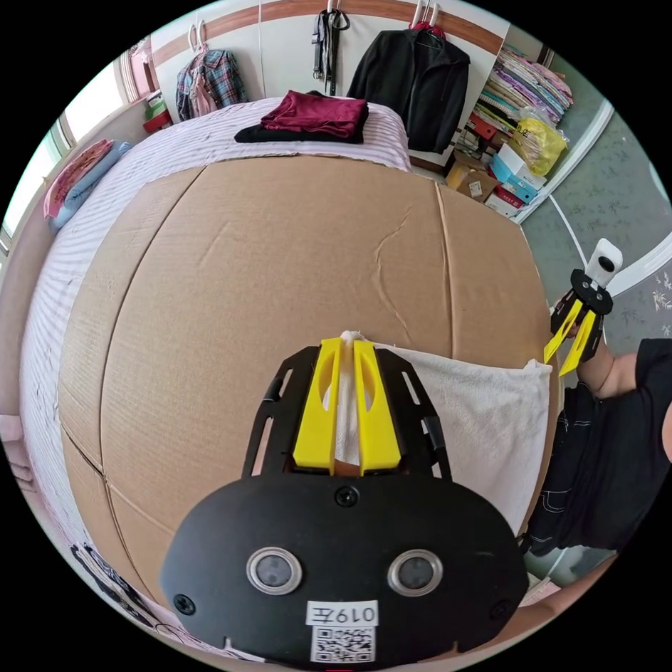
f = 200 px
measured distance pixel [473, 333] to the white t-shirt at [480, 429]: 15.1cm
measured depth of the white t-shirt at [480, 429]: 22.5cm
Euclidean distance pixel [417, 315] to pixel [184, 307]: 36.8cm
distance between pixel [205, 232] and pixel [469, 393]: 53.2cm
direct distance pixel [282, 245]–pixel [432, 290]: 25.4cm
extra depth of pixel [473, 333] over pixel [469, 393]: 4.3cm
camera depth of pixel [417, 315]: 28.3cm
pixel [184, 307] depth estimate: 27.1cm
